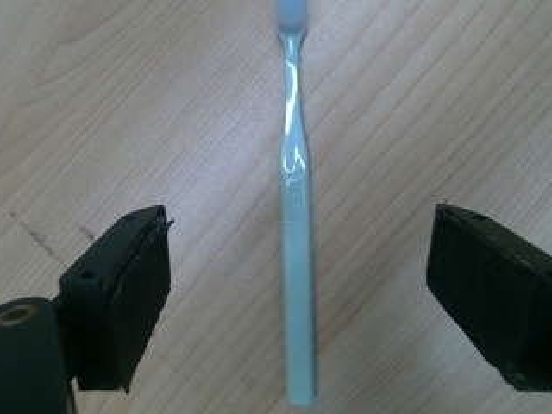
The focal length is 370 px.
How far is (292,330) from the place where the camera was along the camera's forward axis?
16.2cm

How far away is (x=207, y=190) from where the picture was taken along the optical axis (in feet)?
0.540

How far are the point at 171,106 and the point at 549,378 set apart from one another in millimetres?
153

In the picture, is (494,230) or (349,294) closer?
(494,230)

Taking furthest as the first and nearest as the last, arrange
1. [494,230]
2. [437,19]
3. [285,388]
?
1. [285,388]
2. [437,19]
3. [494,230]

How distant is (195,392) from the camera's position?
0.175m

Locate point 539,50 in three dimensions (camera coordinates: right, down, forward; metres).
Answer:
(0.101, -0.060, 0.148)

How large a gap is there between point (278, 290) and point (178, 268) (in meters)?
0.047

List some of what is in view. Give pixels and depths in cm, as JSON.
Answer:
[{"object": "toothbrush", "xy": [295, 214], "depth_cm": 15.7}]

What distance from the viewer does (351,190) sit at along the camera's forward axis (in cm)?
15.9

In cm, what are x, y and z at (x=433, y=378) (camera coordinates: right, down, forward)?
(6.8, 7.4, 16.4)

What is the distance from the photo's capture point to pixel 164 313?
6.78 inches

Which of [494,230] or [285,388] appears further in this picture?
[285,388]

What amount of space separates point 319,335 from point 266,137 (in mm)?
90

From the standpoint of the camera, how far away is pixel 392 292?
0.531 ft

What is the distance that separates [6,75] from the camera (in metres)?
0.167

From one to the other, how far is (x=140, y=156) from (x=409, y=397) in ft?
0.525

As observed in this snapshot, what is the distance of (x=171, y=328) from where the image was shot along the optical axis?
173mm
